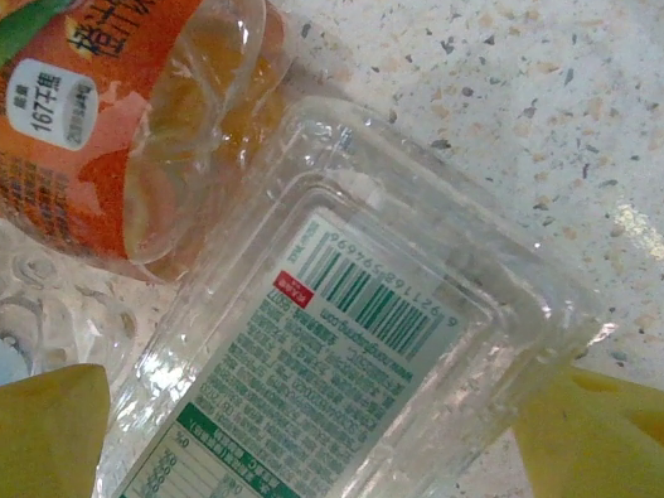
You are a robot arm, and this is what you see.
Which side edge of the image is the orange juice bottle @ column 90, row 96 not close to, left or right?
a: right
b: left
a

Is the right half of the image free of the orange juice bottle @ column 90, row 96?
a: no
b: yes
b

